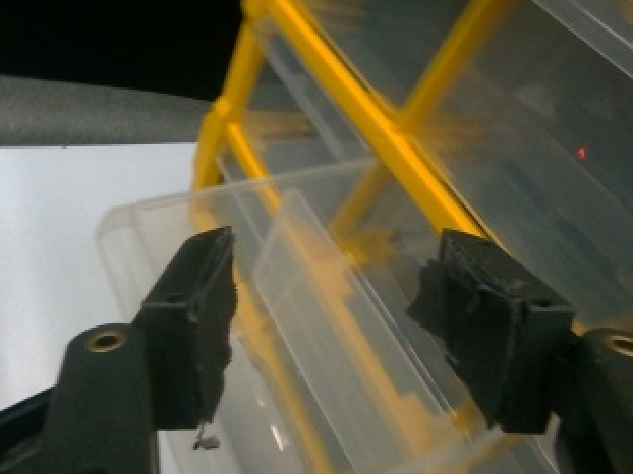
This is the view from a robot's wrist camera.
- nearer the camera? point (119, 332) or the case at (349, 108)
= point (119, 332)
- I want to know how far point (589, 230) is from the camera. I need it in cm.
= 14.8
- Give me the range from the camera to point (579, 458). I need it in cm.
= 6.5
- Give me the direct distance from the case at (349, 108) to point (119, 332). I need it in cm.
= 17.1
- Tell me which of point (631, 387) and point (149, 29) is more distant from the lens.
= point (149, 29)
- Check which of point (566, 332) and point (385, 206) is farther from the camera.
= point (385, 206)
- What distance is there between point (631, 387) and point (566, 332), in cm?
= 1.5
